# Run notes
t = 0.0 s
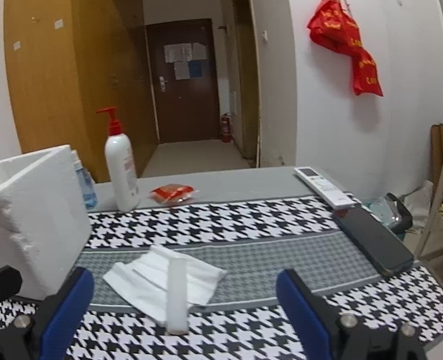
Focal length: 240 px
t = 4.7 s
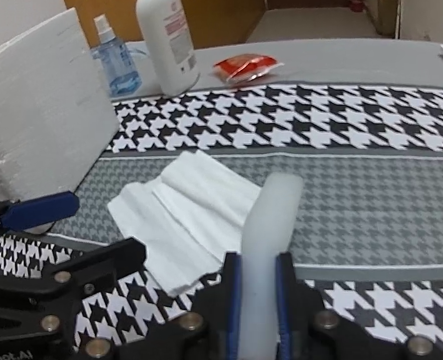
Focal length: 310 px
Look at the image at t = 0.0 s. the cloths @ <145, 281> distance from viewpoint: 262 mm
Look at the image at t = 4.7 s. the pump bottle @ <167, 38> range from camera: 337 mm
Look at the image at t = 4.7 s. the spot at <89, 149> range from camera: 312 mm
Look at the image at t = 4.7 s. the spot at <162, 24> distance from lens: 324 mm
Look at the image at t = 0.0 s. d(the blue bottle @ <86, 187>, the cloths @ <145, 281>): 287 mm
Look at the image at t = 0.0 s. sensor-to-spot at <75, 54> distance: 1140 mm
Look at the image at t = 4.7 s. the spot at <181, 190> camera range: 247 mm
